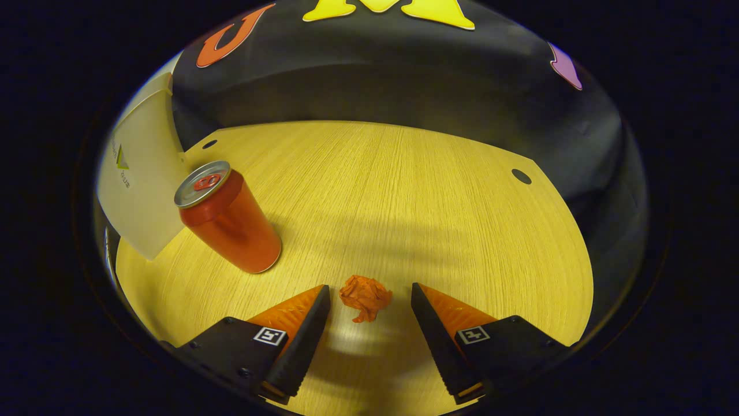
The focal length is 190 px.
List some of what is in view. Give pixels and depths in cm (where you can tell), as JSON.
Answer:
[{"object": "pop can", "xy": [228, 219], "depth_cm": 9.6}, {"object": "crumpled paper", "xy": [365, 297], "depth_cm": 14.6}, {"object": "garbage bin", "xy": [141, 185]}, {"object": "pale wooden table", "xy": [404, 190], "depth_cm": 25.0}]

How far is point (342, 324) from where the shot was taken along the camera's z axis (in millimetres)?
132

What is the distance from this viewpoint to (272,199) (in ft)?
0.744

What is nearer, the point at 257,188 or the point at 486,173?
the point at 257,188

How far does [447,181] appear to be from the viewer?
0.272m

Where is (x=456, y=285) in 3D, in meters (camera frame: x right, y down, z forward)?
(0.086, 0.082, 0.161)

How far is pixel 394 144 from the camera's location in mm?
343

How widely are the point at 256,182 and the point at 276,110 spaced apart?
0.315 m

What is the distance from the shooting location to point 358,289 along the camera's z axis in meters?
0.151

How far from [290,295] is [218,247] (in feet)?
0.272

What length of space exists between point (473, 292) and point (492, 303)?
30 mm

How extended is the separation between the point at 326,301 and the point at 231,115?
0.659 meters

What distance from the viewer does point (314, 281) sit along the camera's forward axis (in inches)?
6.24

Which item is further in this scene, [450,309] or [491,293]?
[491,293]

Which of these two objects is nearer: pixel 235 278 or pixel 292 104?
pixel 235 278

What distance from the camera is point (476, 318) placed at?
8.2 centimetres

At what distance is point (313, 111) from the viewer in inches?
15.85

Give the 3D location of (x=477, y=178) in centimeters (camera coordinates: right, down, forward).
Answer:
(18.9, -7.2, 28.8)
